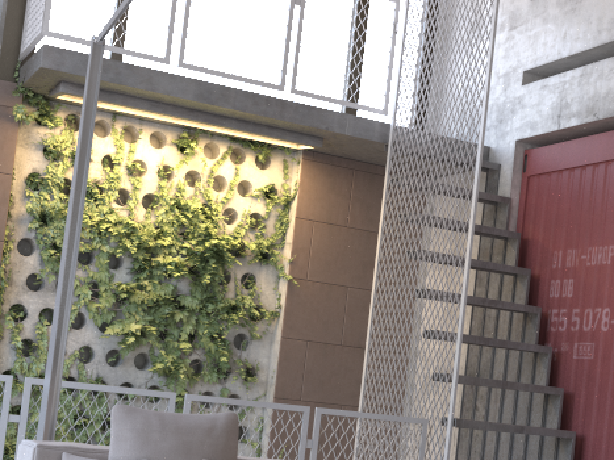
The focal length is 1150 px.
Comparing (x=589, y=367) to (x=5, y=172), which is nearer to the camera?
(x=589, y=367)

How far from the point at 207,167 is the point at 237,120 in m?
0.77

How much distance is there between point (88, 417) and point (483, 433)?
309 cm

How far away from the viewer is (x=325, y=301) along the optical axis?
969cm

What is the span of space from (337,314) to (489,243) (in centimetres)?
143

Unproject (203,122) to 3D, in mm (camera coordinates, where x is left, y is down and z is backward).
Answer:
(779, -797, -8813)

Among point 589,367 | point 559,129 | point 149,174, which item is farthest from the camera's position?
point 149,174

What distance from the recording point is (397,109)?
8.96m

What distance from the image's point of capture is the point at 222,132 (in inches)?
365

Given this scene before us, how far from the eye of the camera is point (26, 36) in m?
8.77

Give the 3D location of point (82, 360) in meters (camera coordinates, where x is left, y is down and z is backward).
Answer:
(1.79, 1.05, -9.20)

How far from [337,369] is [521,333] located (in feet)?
5.81

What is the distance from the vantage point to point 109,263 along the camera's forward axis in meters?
9.35

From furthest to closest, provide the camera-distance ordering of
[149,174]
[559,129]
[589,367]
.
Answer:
[149,174] > [559,129] > [589,367]

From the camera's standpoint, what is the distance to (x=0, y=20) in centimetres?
176

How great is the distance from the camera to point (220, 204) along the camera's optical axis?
9550 mm

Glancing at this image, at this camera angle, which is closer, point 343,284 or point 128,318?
point 128,318

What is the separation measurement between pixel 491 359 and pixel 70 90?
148 inches

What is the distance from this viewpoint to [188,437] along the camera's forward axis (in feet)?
15.4

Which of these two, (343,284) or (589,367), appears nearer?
(589,367)

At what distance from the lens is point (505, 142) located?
9315 millimetres

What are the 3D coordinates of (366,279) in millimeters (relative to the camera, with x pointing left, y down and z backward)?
(-509, 427, -9869)

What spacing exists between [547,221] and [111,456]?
503cm
